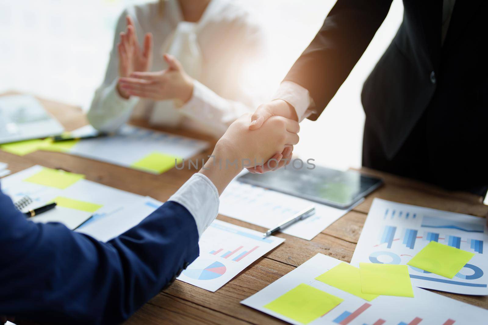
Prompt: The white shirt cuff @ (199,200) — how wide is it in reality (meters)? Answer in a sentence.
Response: Edge to edge, the white shirt cuff @ (199,200) spans 0.065m.

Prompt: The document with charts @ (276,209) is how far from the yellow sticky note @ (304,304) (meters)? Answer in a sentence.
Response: The direct distance between the yellow sticky note @ (304,304) and the document with charts @ (276,209) works out to 0.239m.

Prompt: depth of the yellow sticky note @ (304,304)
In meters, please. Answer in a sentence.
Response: Measured from the camera, the yellow sticky note @ (304,304) is 0.776m away.

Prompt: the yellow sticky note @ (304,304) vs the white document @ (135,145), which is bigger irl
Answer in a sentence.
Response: Between the white document @ (135,145) and the yellow sticky note @ (304,304), the bigger item is the white document.

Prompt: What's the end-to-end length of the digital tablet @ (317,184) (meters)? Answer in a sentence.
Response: Taking its longest dimension, the digital tablet @ (317,184) measures about 0.237m.

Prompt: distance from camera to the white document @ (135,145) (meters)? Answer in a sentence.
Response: The distance from the camera to the white document @ (135,145) is 1.255m.

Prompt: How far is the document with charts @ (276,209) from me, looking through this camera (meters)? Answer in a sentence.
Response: Along the camera's viewing axis, the document with charts @ (276,209) is 0.992m out.

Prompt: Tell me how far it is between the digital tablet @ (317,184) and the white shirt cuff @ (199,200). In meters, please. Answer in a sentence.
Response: The Euclidean distance from the digital tablet @ (317,184) to the white shirt cuff @ (199,200) measures 0.342m.

